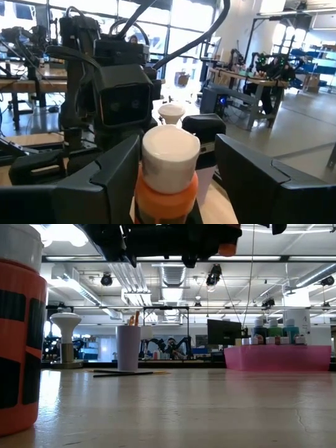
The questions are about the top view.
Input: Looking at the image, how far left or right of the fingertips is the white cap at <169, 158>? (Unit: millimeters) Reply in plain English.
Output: For the white cap at <169, 158>: 7 mm left.
